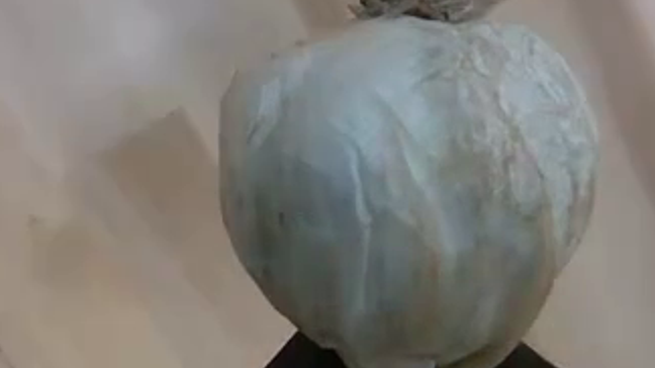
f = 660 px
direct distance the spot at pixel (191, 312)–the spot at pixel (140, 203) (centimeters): 3.7
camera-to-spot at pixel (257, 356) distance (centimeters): 20.9
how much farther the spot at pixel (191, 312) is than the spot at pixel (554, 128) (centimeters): 13.0
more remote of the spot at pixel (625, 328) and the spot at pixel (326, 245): spot at pixel (625, 328)
